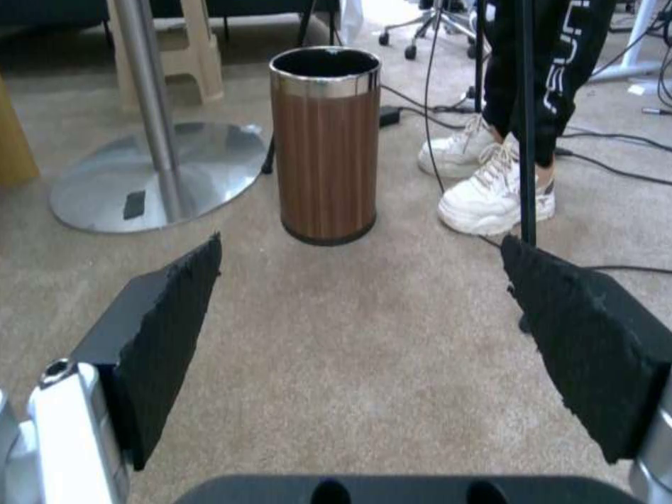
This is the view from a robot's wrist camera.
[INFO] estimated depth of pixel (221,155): 104.7 cm
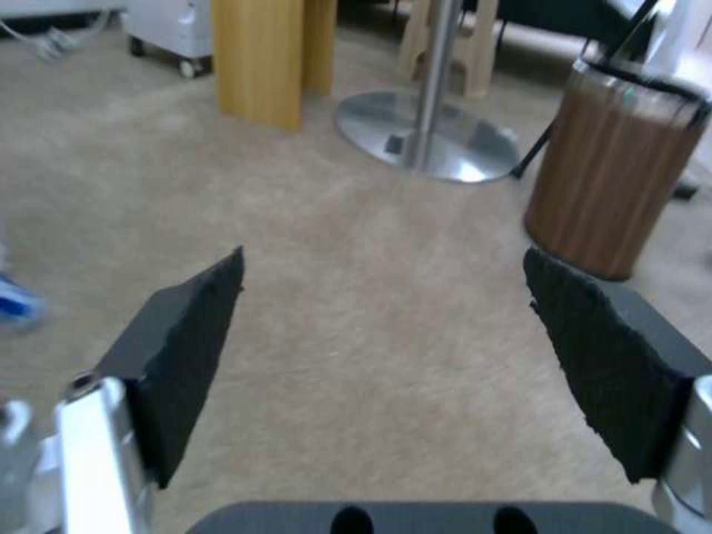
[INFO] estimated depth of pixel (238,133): 95.7 cm
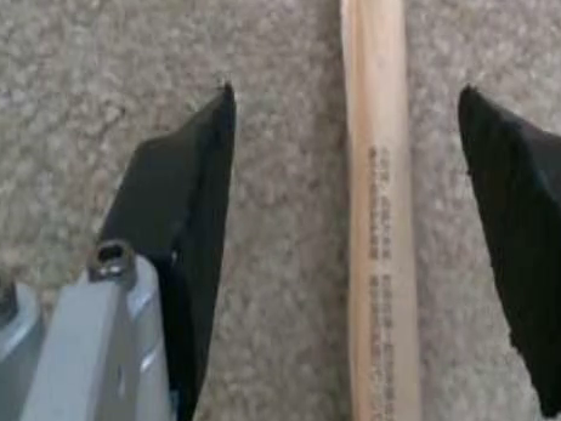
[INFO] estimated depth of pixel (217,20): 14.7 cm
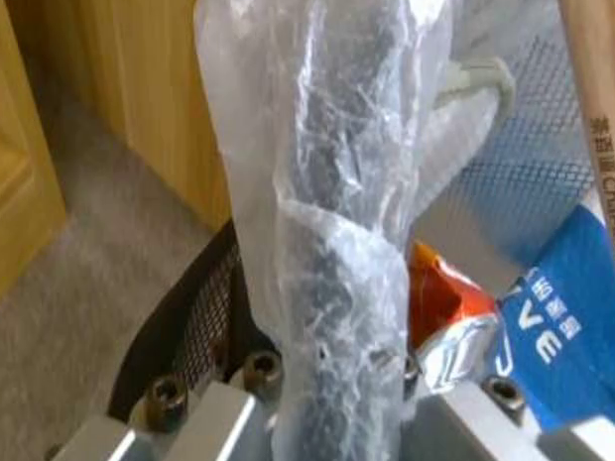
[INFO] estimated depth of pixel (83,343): 41.3 cm
